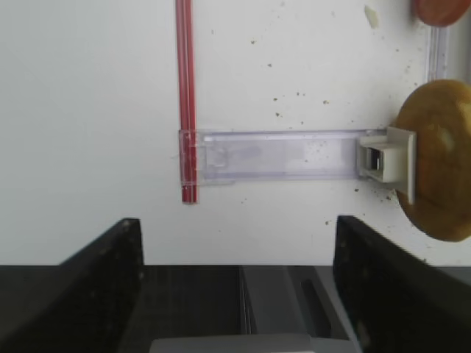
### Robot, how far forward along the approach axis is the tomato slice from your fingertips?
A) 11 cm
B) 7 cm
A

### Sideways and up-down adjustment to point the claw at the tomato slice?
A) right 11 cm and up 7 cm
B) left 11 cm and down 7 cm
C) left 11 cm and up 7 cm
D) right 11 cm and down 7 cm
A

